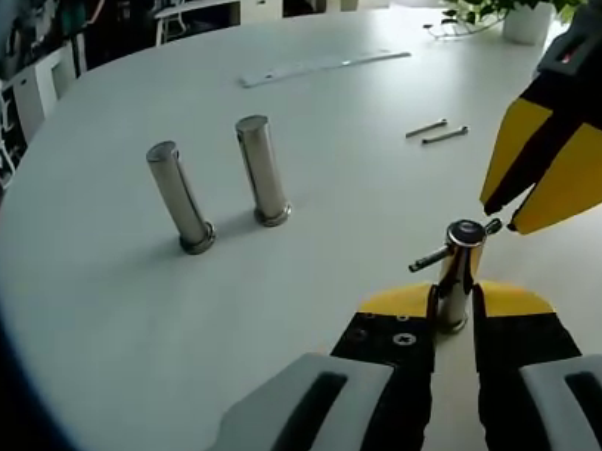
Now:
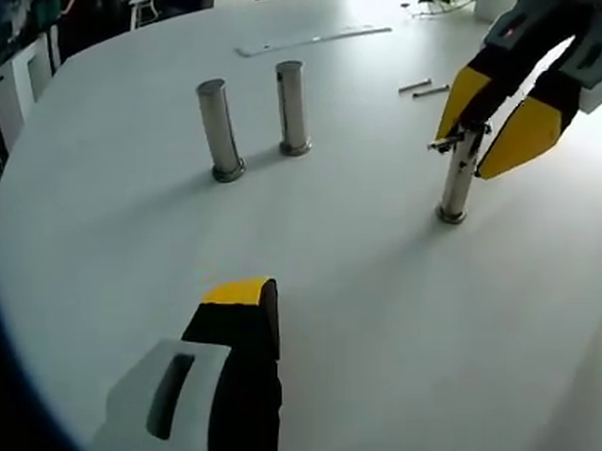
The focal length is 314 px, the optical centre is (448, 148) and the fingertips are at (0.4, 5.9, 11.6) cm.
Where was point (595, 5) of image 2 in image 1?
out of view
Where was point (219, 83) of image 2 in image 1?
[169, 146]
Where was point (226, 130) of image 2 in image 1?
[185, 198]
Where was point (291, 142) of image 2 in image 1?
[264, 209]
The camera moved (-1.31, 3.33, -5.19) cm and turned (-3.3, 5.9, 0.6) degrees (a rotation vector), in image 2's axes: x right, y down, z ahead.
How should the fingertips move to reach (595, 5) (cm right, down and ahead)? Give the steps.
Match in image 1: out of view, so can't triangulate
Depth by eye ≈ 16.3 cm
Right of the camera ≈ 9.0 cm
Down from the camera ≈ -8.8 cm
Offset = (right, down, depth) - fingertips = (9.0, -8.8, 16.3) - (0.4, 5.9, 11.6) = (8.6, -14.7, 4.7) cm
Would the fingertips close on that exact spot? no
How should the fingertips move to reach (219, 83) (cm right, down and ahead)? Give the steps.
Match in image 1: (169, 146)
Lens distortion: too large to triangulate
Depth by eye ≈ 14.9 cm
Right of the camera ≈ -13.9 cm
Down from the camera ≈ -3.9 cm
Offset = (right, down, depth) - fingertips = (-13.9, -3.9, 14.9) - (0.4, 5.9, 11.6) = (-14.3, -9.8, 3.3) cm
Would the fingertips close on that exact spot? no
